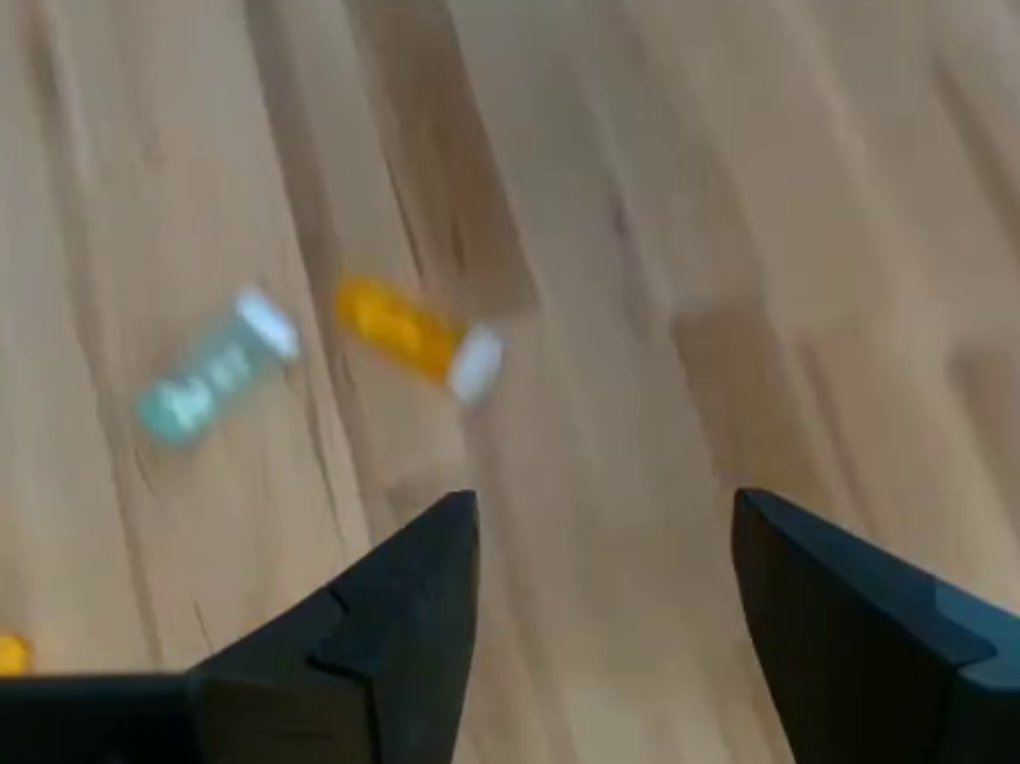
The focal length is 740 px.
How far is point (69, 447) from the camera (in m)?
0.294
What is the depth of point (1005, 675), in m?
0.057
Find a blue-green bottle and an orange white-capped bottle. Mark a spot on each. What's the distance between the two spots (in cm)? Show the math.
Blue-green bottle: at (245, 348), depth ≈ 28.5 cm
Orange white-capped bottle: at (449, 348), depth ≈ 28.4 cm
Offset in the image plane ≈ 7.9 cm
Depth offset = 28.5 - 28.4 = 0.1 cm
Total distance = √(offset in the image plane² + depth offset²) = √(7.9² + 0.1²) = 7.9 cm
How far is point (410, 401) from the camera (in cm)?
28.5
